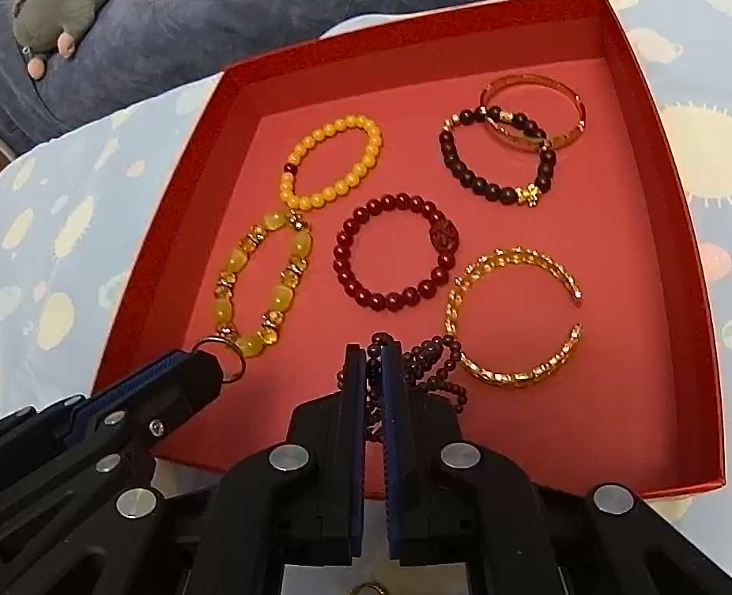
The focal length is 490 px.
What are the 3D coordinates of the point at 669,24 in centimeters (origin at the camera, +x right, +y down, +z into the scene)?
(19.3, -16.6, 23.0)

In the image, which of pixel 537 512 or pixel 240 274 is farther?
pixel 240 274

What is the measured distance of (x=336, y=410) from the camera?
100 mm

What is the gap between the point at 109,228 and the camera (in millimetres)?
338

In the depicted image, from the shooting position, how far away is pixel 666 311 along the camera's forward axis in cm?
16.8

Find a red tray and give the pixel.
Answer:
(681,215)

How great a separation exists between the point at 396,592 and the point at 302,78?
11.28 inches

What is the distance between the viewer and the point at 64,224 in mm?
377

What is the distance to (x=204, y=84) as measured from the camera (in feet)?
1.308

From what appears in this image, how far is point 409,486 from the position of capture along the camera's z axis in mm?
79

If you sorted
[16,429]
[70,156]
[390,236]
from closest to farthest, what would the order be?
[16,429], [390,236], [70,156]

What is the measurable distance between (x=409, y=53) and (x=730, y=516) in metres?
0.282

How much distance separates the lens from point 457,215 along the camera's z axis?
229 millimetres

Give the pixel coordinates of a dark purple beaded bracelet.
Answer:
[435, 365]

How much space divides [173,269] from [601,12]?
0.886 feet

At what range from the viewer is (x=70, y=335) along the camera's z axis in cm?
30.0

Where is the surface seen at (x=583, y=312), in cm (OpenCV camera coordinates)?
(8.7, 0.7, 18.3)

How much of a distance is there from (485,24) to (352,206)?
12.7 centimetres

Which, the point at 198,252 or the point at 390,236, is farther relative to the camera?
the point at 198,252

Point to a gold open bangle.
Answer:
[518, 314]
